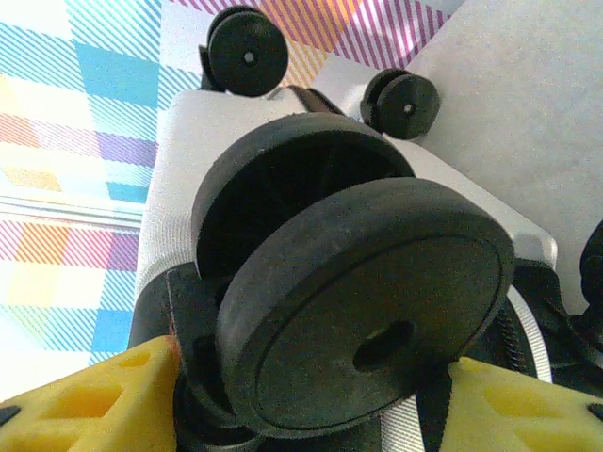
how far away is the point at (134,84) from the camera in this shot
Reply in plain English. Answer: The camera sees the point at (134,84) at a depth of 445 mm.
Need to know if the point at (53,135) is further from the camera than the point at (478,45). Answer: yes
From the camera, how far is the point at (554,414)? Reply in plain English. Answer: Seen from the camera, the point at (554,414) lies at a depth of 62 mm.
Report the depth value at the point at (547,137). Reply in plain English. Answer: Along the camera's viewing axis, the point at (547,137) is 231 mm out.
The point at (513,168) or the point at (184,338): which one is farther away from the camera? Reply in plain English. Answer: Of the point at (513,168) and the point at (184,338), the more remote from the camera is the point at (513,168).
